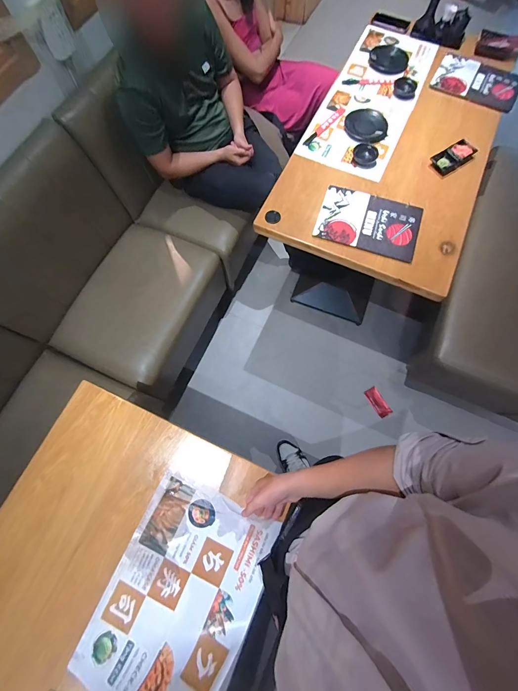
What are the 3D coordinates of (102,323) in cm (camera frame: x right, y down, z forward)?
(-57.5, -8.1, 108.5)

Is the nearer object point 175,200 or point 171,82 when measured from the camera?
point 171,82

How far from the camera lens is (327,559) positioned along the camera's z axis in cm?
36.4

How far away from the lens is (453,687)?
182mm

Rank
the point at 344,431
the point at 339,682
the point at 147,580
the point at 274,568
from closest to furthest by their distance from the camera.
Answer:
the point at 339,682, the point at 274,568, the point at 147,580, the point at 344,431

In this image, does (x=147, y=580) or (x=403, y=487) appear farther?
(x=147, y=580)

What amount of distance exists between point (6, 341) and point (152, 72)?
3.106ft

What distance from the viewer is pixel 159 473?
68.3 centimetres

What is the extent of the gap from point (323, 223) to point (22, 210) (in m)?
0.892

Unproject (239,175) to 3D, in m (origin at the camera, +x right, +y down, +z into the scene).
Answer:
(-0.074, -0.647, 1.123)

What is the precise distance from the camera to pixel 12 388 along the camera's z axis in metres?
1.025

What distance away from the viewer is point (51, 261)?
1.006m

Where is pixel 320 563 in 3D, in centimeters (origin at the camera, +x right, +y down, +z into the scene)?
(7.7, 27.2, 36.9)

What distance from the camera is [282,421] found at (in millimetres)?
1388

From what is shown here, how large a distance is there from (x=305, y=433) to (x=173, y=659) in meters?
0.904

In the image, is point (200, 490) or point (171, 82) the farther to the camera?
point (171, 82)

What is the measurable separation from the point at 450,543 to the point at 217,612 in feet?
1.869

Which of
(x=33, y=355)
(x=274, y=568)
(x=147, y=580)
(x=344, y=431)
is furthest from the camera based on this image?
(x=344, y=431)

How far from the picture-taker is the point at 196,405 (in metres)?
1.358

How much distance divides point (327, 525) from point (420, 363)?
49.66 inches

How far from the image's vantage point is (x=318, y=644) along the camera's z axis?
0.303 m

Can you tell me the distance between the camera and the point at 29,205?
892 millimetres

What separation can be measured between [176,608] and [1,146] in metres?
1.218
